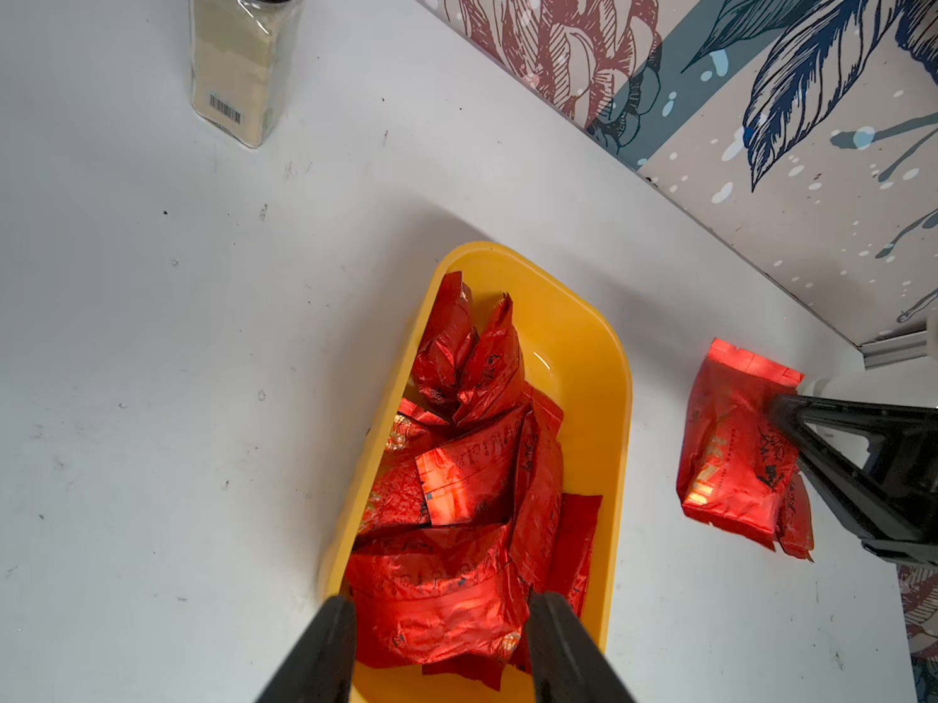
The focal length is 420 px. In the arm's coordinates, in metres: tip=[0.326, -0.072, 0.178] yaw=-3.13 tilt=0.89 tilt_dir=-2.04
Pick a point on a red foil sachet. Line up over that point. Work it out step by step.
Red foil sachet: pixel (737, 455)
Spot straight below the gripper: (298, 550)
Gap right in the image ≈ 0.194 m
Gap up in the image ≈ 0.044 m
Image right, in the arm's axes = (cos(yaw), sin(yaw)) = (cos(-3.13), sin(-3.13)) = (-1.000, -0.012)
Image up, in the arm's axes = (-sin(yaw), cos(yaw)) = (0.012, -1.000)
Move = gap right × image right + gap up × image up = 0.194 × (-1.000, -0.012) + 0.044 × (0.012, -1.000) = (-0.193, -0.046) m
Goal = tip + move = (0.326, -0.072) + (-0.193, -0.046) = (0.133, -0.118) m
Length of the move = √((-0.193)² + (-0.046)²) = 0.198 m
Lined up to begin with (within 0.02 m)? 0.198 ≥ 0.02, so no
